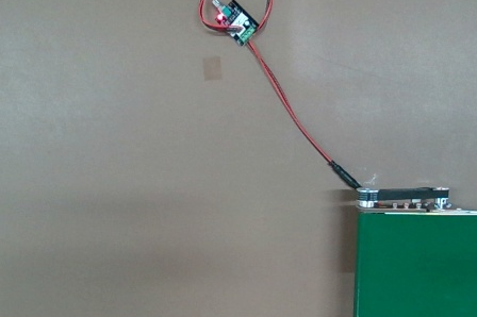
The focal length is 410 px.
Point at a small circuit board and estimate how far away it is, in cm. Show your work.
Pixel: (232, 15)
Opposite edges: (214, 0), (250, 36)
Span in pixels = sqrt((250 - 214)**2 + (36 - 0)**2) = 51 px
Real span ~ 6.8 cm
Depth = focal length * real span / span in pixels = 410 * 6.8 / 51 = 54.7 cm
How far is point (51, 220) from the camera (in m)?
0.579
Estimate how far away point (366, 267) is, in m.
0.509
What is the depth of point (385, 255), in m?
0.506
